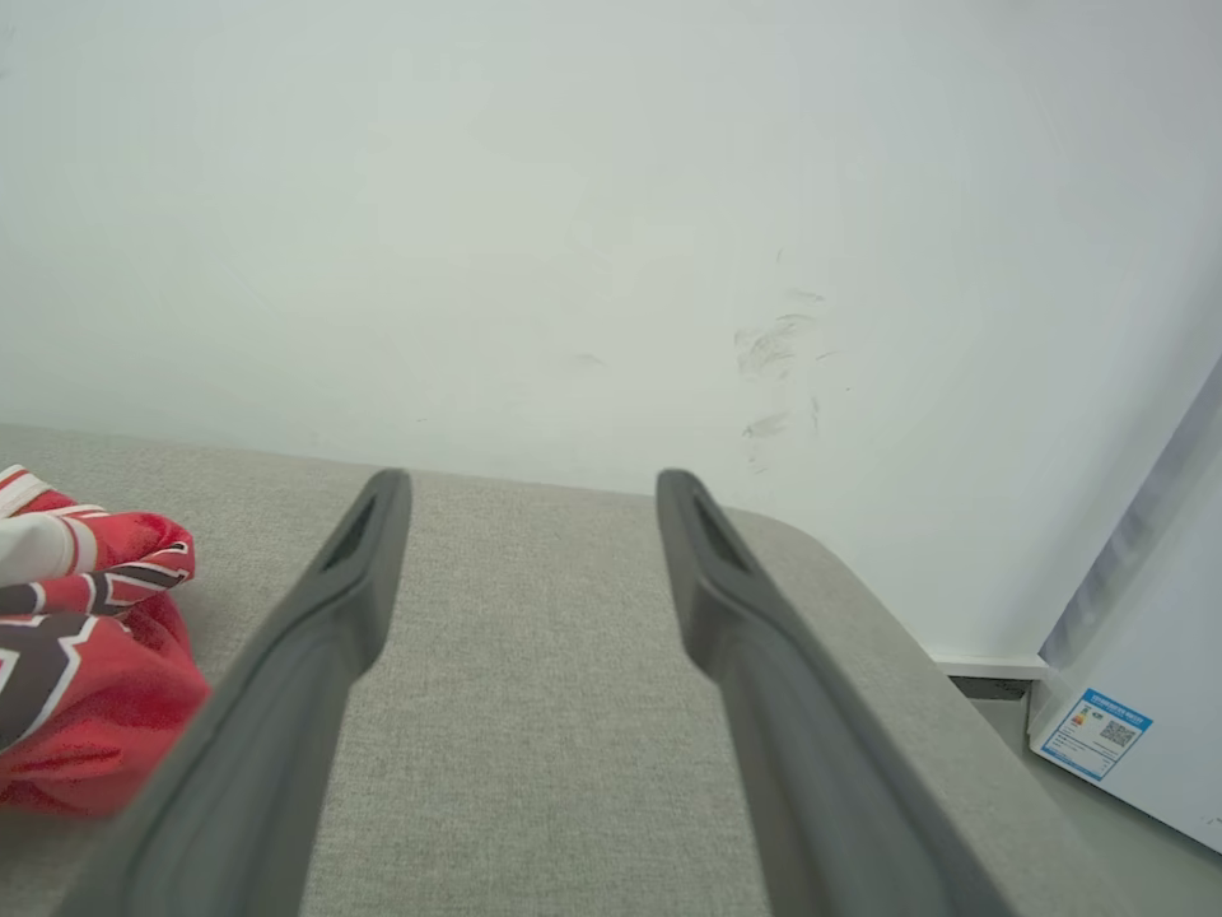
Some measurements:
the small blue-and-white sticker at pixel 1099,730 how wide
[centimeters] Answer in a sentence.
To grasp the small blue-and-white sticker at pixel 1099,730, the gripper must open about 7.9cm.
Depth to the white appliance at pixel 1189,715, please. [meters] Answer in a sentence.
The camera is separated from the white appliance at pixel 1189,715 by 0.674m.
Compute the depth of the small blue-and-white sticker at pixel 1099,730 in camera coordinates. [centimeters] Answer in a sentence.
Measured from the camera, the small blue-and-white sticker at pixel 1099,730 is 74.0cm away.
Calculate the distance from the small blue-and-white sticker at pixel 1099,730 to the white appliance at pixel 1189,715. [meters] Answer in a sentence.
From the small blue-and-white sticker at pixel 1099,730 to the white appliance at pixel 1189,715 it is 0.095m.
